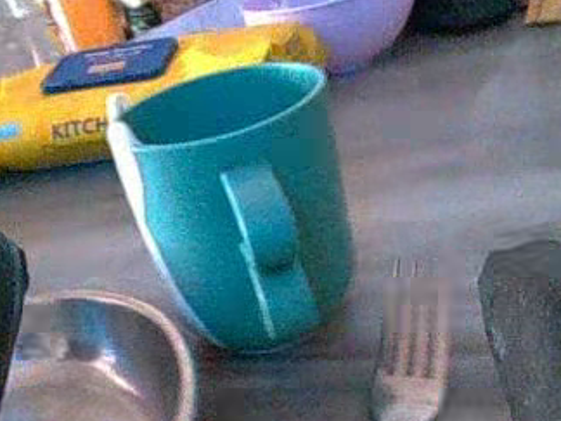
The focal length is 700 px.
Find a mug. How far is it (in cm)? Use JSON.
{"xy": [225, 161], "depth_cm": 20.8}
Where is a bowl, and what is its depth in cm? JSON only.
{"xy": [357, 6], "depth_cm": 47.2}
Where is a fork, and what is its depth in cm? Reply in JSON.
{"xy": [411, 371], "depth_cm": 22.3}
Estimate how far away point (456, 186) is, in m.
0.33
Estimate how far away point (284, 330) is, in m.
0.20
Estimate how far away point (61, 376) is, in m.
0.26
